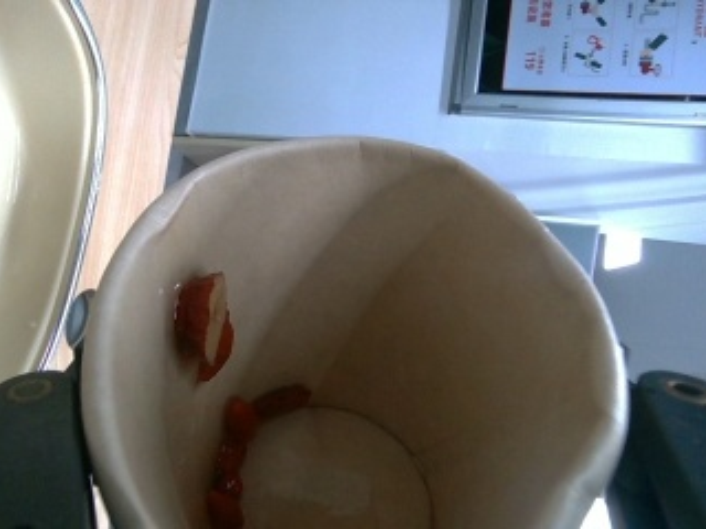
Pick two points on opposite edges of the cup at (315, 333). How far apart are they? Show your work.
Physical size: about 7.6 cm
Edges: (87, 333), (614, 333)
Size in pixels = 614 - 87 = 527 px
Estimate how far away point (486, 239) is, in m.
0.09
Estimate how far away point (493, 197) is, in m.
0.09
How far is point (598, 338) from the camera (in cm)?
7.1
